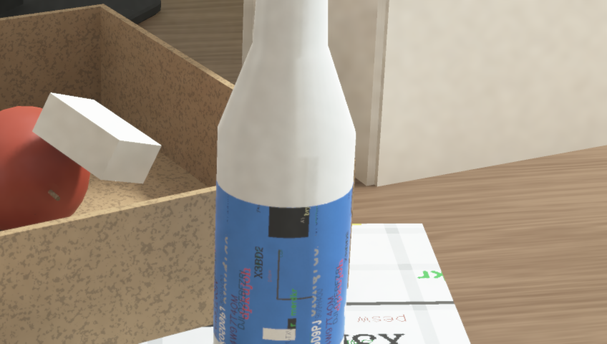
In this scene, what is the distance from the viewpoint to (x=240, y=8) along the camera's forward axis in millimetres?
1296

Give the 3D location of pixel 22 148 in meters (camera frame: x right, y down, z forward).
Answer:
(-0.151, -0.013, 0.840)

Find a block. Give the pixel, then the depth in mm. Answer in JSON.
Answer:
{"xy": [96, 138], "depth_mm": 810}

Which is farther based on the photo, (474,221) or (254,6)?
(254,6)

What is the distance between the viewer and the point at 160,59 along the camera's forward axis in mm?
974

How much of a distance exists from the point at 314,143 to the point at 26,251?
0.521 feet

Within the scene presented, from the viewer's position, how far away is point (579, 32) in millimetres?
1002

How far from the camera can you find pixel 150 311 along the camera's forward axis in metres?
0.78

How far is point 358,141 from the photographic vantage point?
97.2 cm

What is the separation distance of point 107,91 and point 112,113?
205 millimetres

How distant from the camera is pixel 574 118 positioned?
1.03 metres

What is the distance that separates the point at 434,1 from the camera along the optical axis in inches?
36.97

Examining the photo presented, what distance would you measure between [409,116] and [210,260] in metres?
0.23

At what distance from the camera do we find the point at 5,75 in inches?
40.03

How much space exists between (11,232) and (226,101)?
224 millimetres

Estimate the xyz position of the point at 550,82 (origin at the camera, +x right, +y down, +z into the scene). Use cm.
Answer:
(15.9, -5.8, 100.6)

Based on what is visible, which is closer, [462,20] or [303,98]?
[303,98]

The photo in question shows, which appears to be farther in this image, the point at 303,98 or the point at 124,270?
the point at 124,270
